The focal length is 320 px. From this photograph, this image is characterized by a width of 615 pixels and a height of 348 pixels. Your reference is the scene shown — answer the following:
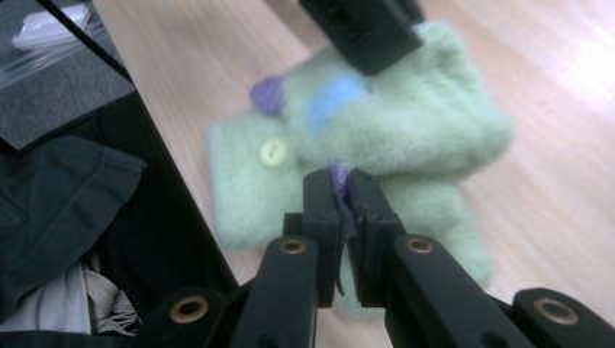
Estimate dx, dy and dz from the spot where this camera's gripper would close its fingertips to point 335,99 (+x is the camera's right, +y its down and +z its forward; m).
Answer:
(0.002, -0.036, 0.001)

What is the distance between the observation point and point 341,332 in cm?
12.6

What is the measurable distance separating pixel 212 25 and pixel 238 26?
0.058 feet

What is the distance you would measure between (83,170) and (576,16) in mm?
351

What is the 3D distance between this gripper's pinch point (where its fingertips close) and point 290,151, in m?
0.03

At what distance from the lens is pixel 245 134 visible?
0.456ft

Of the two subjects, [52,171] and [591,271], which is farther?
[52,171]

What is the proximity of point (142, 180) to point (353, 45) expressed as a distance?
0.21 metres

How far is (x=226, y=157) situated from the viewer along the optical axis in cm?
14.1

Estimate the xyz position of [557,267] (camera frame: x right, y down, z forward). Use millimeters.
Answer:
(104, 38, 129)

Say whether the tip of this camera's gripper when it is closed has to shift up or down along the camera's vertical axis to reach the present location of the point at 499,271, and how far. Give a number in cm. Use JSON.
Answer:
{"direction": "down", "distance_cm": 3.2}

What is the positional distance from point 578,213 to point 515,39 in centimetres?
10.3

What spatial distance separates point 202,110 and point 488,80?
156 millimetres

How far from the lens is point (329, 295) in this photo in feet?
0.25

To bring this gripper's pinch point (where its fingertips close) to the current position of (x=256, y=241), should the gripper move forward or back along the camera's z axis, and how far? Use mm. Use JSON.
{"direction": "forward", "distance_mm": 20}

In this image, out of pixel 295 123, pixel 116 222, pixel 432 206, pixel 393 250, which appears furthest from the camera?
pixel 116 222

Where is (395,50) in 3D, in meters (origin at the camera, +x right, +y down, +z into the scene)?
(0.030, -0.042, 0.106)

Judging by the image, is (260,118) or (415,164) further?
(260,118)

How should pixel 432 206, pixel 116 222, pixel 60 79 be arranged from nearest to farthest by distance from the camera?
pixel 432 206, pixel 116 222, pixel 60 79

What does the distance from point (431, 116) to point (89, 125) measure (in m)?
0.29

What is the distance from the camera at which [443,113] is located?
0.351 feet

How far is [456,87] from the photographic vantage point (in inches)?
4.42

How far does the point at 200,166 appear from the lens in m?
0.16

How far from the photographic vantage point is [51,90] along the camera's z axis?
0.97m

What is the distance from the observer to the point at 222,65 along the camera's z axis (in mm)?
186

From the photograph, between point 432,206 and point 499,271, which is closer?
point 432,206

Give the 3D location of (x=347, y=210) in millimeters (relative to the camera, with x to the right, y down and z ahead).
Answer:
(11, 10, 86)
